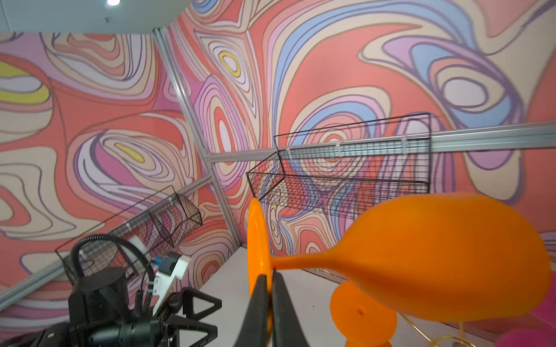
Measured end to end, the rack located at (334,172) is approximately 58.2 centimeters.
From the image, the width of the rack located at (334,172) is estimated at 27.1 centimeters.
